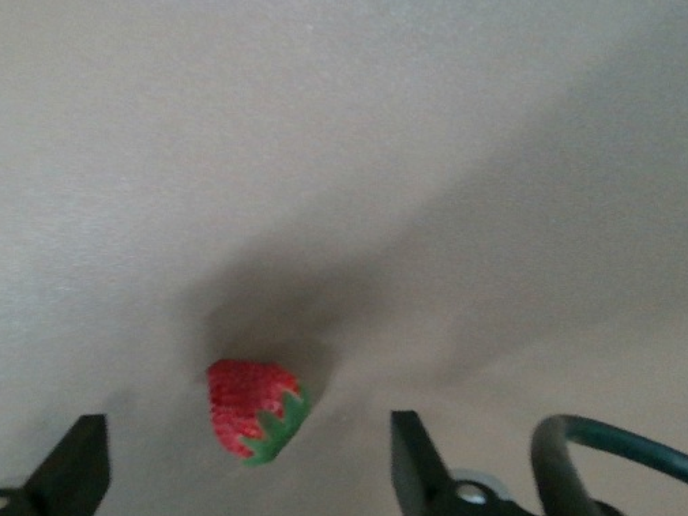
What offset, measured in the gripper's frame, separates the fingertips from the strawberry?
Answer: 0.3 centimeters to the right, 0.4 centimeters up and 0.4 centimeters forward
